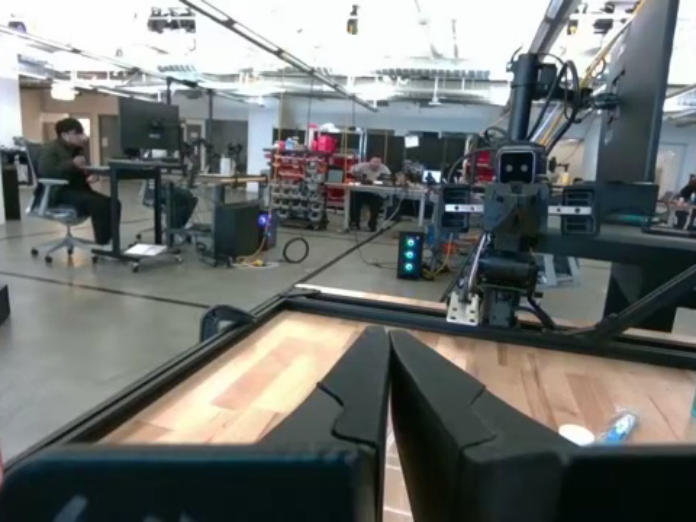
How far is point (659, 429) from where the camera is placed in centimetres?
43.9

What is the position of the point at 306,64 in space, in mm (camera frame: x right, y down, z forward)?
(-420, -1986, 4745)

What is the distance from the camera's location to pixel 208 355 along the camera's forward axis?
1.642 ft

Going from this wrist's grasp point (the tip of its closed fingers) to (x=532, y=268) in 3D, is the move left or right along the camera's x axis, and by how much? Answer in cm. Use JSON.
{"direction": "right", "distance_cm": 24.5}

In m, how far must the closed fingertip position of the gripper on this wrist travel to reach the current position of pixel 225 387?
0.37

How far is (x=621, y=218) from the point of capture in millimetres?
871

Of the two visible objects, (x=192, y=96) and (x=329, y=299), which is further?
(x=192, y=96)

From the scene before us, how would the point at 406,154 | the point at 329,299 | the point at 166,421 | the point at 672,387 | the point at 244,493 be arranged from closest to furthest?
the point at 244,493 < the point at 166,421 < the point at 672,387 < the point at 329,299 < the point at 406,154

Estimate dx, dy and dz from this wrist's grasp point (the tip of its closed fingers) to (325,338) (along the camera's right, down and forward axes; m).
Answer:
(-0.037, 0.076, 0.470)

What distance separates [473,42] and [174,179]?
312.6cm

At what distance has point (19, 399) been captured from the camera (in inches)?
66.55

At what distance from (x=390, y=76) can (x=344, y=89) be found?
0.49 metres

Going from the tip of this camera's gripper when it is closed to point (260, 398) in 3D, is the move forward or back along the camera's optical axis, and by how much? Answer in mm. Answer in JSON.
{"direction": "forward", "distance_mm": 317}

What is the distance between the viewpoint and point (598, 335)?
0.62 metres

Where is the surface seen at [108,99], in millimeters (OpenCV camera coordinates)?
(-2472, -1664, 4791)

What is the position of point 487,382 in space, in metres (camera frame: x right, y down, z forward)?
(0.152, 0.132, 0.510)

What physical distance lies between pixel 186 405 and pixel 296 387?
102 mm

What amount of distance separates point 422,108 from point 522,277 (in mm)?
4583

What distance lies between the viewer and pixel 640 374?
1.861 ft

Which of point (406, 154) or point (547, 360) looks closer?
point (547, 360)

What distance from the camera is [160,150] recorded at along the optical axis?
144.83 inches

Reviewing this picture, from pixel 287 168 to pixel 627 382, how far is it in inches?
171.24

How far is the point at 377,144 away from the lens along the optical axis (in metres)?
4.75

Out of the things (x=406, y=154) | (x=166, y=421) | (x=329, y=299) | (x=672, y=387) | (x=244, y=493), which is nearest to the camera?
(x=244, y=493)

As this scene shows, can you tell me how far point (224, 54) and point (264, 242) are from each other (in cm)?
215.3

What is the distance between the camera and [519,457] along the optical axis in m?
0.05

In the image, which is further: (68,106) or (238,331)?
(68,106)
